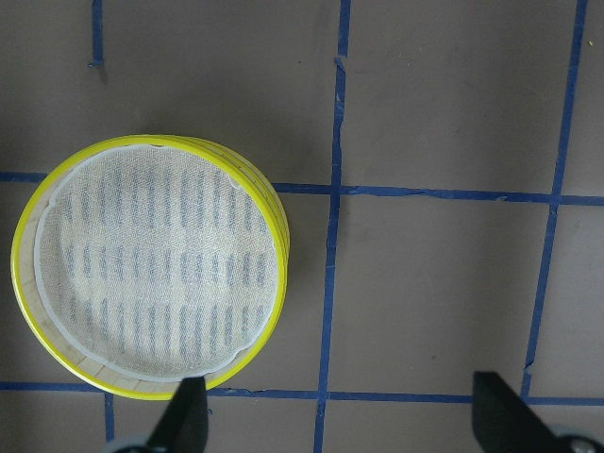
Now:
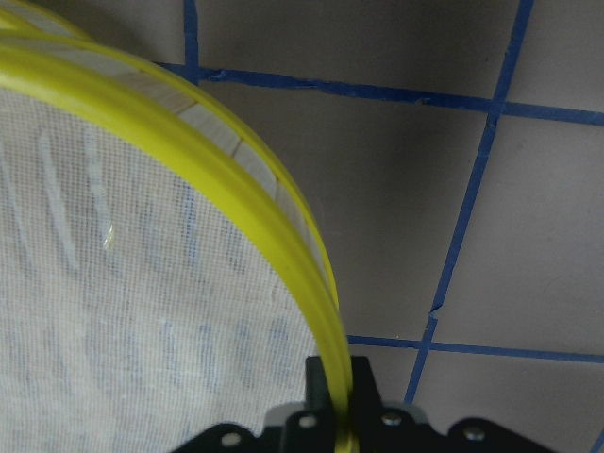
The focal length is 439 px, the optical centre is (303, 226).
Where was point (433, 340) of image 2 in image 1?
[530, 394]
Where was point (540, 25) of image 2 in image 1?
[577, 142]
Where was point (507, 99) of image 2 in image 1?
[562, 193]
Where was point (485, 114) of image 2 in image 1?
[547, 205]
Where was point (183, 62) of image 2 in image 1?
[330, 183]
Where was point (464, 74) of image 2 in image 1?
[529, 178]
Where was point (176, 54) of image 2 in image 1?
[326, 178]
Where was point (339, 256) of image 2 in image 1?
[446, 323]
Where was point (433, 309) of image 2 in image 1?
[527, 365]
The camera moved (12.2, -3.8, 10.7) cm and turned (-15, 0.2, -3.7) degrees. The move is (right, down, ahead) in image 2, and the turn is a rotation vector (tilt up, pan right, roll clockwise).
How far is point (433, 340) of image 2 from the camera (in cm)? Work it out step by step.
In image 1: (530, 394)
Lens distortion: small
With the camera's turn undone = (530, 394) rotated by (15, -0.2, 3.7) degrees = (506, 285)
Parallax in x = 506 - 433 = 73 px
Pixels from centre = 506 - 303 = 203 px
Depth = (focal length · move right - pixels from centre · move ahead) / parallax = (439 · 12.2 - 203 · 10.7) / 73 = (5355.8 - 2172.1) / 73 = 3183.7 / 73 = 43.6 cm
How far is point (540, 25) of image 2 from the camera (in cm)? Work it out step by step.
In image 1: (577, 142)
Lens distortion: small
With the camera's turn undone = (577, 142) rotated by (15, -0.2, 3.7) degrees = (607, 34)
Parallax in x = 607 - 540 = 67 px
Pixels from centre = 607 - 303 = 304 px
Depth = (focal length · move right - pixels from centre · move ahead) / parallax = (439 · 12.2 - 304 · 10.7) / 67 = (5355.8 - 3252.8) / 67 = 2103 / 67 = 31.4 cm
